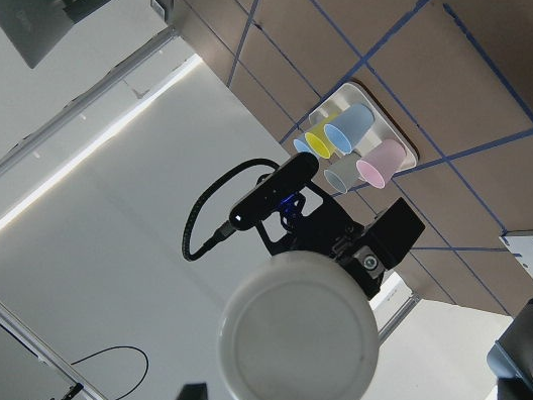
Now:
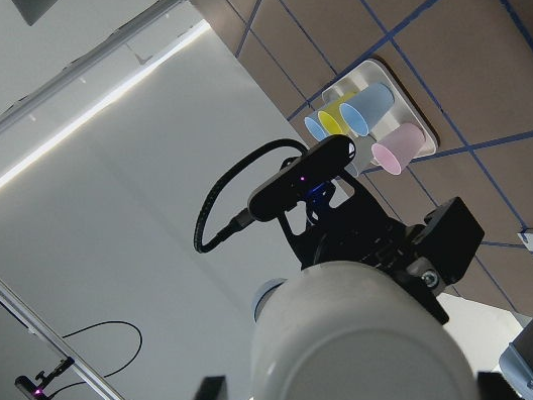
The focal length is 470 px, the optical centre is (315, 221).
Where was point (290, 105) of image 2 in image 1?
[281, 129]
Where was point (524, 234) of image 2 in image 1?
[505, 238]
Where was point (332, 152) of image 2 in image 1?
[299, 166]
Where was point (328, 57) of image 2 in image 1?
[312, 82]
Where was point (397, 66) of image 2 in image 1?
[373, 87]
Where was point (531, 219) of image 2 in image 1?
[510, 223]
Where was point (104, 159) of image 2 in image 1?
[106, 191]
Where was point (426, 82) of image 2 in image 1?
[401, 100]
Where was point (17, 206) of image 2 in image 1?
[23, 241]
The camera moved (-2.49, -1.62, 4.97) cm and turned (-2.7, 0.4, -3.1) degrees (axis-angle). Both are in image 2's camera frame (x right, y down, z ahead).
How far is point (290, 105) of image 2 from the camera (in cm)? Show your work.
Same point in image 1: (281, 129)
Lens distortion: small
Without the rotation = (281, 129) rotated by (2.7, -0.4, 3.1) degrees = (283, 104)
Parallax in x = 283 - 290 = -7 px, too small to triangulate
Depth ≈ 134.7 cm
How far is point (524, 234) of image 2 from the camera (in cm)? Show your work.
Same point in image 1: (505, 238)
Lens distortion: small
Without the rotation = (505, 238) rotated by (2.7, -0.4, 3.1) degrees = (500, 226)
Parallax in x = 500 - 524 = -24 px
Pixels from centre = 500 - 315 = 185 px
Depth = (focal length * move right - pixels from centre * move ahead) / parallax = (470 * (-2.49) - 185 * 4.97) / (-24) = (-1170.3 - 919.45) / (-24) = -2089.75 / (-24) = 87.1 cm
